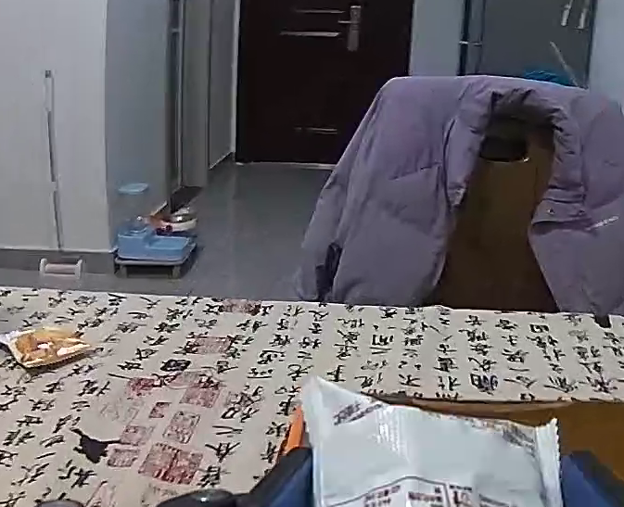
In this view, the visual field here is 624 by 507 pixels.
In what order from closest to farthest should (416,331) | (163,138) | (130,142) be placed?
(416,331) < (130,142) < (163,138)

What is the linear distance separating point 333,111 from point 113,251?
7.620ft

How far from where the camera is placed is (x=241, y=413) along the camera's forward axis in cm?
47.8

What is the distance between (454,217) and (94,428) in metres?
0.834

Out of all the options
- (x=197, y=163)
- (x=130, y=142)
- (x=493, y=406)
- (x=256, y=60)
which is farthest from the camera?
(x=256, y=60)

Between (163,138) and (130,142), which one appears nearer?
(130,142)

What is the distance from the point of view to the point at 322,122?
4.725 meters

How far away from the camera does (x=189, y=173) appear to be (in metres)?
3.984

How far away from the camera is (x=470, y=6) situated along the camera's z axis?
2.868m

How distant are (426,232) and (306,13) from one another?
3730 mm

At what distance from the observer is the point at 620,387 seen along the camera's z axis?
19.89 inches

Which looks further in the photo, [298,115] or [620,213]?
[298,115]

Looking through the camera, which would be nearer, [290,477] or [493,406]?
[290,477]

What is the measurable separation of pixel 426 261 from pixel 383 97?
0.299m

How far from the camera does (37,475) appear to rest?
397 millimetres

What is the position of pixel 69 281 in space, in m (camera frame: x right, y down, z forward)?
(-0.989, 0.100, 2.690)

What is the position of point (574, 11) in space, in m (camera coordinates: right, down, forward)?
(1.109, -1.085, 2.763)

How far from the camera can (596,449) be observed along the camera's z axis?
36.5 cm

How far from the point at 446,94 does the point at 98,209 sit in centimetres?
193.7

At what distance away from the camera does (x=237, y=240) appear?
10.524 ft

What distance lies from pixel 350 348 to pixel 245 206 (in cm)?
322.5

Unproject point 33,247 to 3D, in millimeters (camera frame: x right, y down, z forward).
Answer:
(-1201, -41, 2812)

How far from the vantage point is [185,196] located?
3838mm
